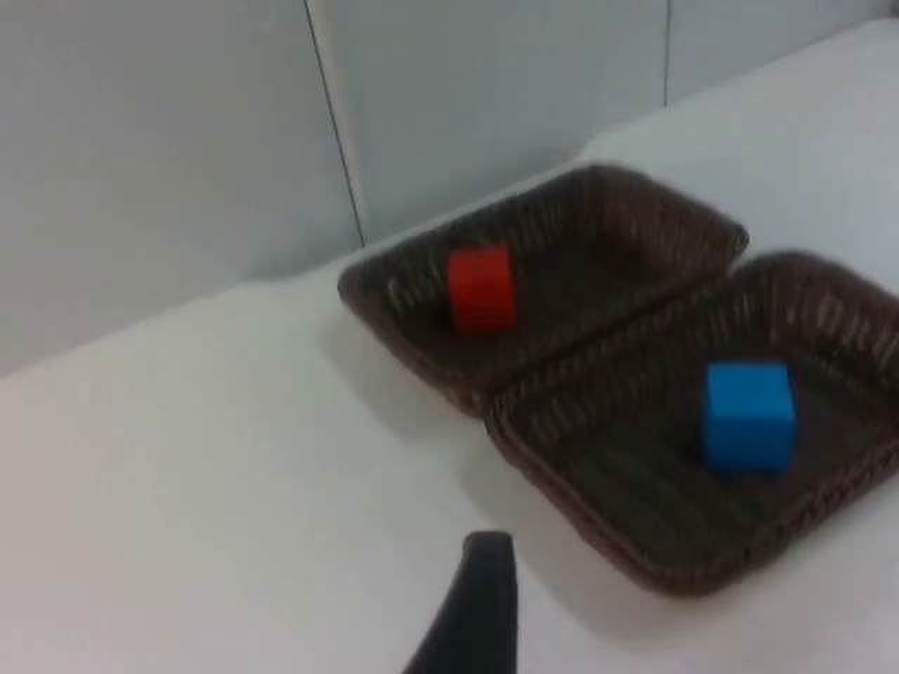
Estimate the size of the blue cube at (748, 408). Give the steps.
Physical size: about 6.8 cm
Edges: (747, 469), (750, 362)
Size in the image = sqrt((750 - 747)^2 + (469 - 362)^2) = 107 px
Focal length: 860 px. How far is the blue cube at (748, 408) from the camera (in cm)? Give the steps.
Distance = focal length * physical size / size in the image = 860 * 6.8 / 107 = 54.7 cm
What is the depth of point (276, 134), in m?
0.766
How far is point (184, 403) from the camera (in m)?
0.692
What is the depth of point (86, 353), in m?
0.761
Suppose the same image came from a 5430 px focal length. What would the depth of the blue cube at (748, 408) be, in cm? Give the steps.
Distance = focal length * physical size / size in the image = 5430 * 6.8 / 107 = 345.1 cm
